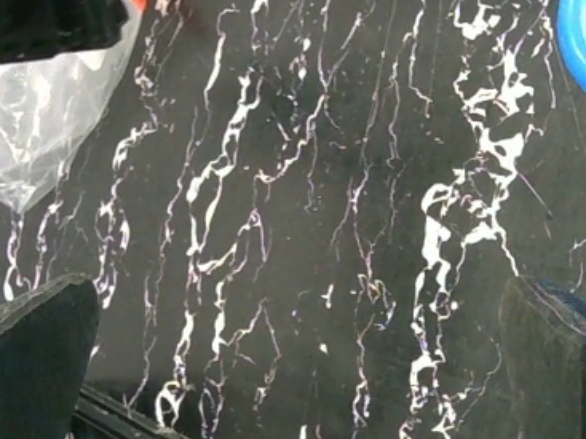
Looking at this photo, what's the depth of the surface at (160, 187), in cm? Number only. 58.3
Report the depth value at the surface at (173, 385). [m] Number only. 0.540
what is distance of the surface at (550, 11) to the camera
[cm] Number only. 38.8
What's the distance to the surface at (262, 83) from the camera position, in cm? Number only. 52.5
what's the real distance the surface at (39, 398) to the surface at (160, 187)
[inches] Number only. 18.5
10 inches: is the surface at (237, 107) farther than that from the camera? yes
